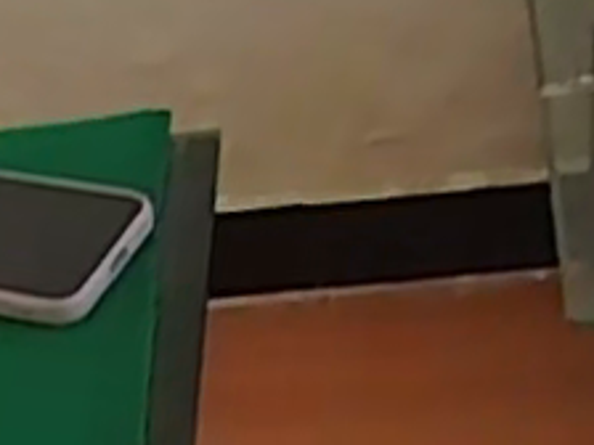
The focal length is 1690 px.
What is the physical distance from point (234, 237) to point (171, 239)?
105.3 centimetres

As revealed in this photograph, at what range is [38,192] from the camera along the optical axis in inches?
27.72

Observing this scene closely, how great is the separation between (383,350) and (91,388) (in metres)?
1.036

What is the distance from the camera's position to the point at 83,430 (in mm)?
667

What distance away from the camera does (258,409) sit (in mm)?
1580

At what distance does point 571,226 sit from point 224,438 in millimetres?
408

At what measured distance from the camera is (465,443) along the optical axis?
1.577 m

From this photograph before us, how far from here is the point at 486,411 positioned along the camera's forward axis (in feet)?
5.257

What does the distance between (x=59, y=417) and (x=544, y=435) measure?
3.184ft

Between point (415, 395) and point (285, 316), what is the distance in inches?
7.98

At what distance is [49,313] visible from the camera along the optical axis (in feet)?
2.127

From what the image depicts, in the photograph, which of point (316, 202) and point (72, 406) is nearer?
point (72, 406)

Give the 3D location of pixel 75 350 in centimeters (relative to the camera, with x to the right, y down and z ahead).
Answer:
(-8.6, 5.0, 65.5)

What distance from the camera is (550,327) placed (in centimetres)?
168.4

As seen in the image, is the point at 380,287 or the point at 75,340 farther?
the point at 380,287

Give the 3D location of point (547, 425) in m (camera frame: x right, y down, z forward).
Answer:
(0.235, 0.191, 1.581)

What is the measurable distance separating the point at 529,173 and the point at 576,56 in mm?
239

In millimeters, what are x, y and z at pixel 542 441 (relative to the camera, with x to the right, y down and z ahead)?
(228, 204, 1567)

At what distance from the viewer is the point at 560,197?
1.631 metres

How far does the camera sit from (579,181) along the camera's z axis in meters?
1.635
